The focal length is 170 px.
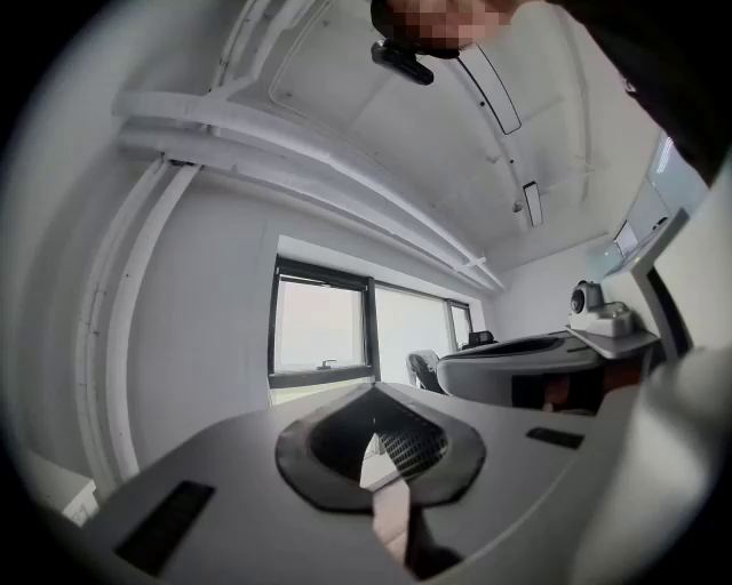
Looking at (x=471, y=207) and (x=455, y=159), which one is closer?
(x=455, y=159)

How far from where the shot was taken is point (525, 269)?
10.193 ft

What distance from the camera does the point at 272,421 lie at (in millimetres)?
62

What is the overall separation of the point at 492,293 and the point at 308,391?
13.187 ft

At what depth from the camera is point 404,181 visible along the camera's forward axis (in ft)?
7.006

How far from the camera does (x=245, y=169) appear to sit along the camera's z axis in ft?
2.179

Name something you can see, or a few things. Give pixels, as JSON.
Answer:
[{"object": "window", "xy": [320, 327]}]

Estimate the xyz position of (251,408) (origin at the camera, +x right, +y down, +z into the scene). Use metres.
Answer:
(-0.582, 0.556, 0.667)

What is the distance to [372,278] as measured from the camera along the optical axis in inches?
69.18

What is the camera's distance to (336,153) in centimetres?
73.5

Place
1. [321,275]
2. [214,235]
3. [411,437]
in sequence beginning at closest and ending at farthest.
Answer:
[411,437] < [214,235] < [321,275]

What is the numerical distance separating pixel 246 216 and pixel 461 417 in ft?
4.149

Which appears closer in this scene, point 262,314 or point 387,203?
point 262,314

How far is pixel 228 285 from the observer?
75.3 cm

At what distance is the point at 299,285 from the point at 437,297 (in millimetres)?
2088

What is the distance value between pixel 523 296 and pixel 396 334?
3329 mm

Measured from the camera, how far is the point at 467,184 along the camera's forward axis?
2105mm

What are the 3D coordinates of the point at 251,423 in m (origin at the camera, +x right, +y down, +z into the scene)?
(-0.052, 0.057, 0.058)
